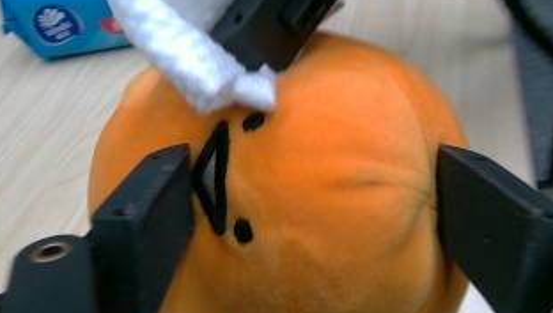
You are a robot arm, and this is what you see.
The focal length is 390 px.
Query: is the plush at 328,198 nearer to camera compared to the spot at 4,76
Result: yes
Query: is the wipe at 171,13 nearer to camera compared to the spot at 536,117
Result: yes
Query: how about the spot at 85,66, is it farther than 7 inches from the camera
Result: yes
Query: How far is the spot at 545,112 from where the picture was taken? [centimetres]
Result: 100.7 centimetres
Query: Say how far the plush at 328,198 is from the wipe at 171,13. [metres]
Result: 0.053 metres
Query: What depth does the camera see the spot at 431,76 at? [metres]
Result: 0.235 metres
